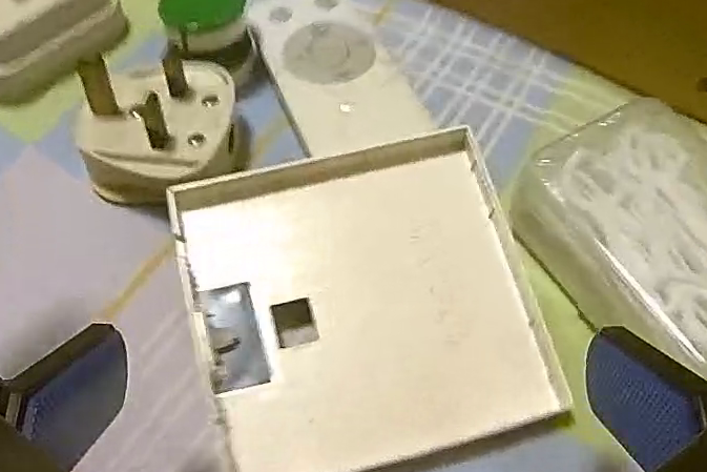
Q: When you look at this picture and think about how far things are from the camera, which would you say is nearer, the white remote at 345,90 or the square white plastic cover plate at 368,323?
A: square white plastic cover plate
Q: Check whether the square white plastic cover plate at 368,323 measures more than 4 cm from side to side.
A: Yep
